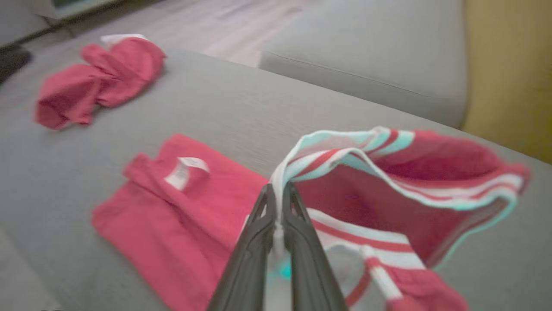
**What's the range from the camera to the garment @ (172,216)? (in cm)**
About 23.2 cm

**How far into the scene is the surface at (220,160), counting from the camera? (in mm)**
About 276 mm

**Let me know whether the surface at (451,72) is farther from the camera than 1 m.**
No

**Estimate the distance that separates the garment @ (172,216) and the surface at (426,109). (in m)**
About 0.567 m

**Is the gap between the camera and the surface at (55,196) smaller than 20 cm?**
No

